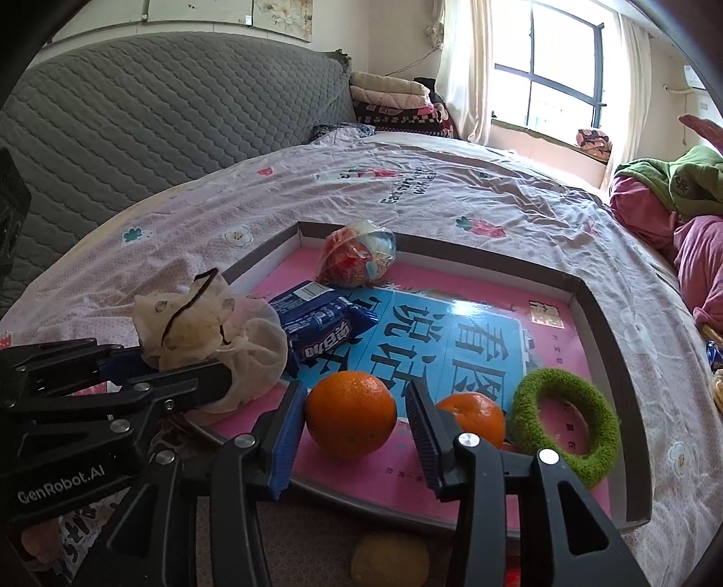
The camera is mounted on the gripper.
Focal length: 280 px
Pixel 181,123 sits 518 mm from the camera.
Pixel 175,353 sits 106 mm from the camera.
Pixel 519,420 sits 117 mm from the camera.
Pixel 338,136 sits 797 mm from the camera.
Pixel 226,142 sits 696 mm from the camera.
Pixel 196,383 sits 101 mm from the camera.
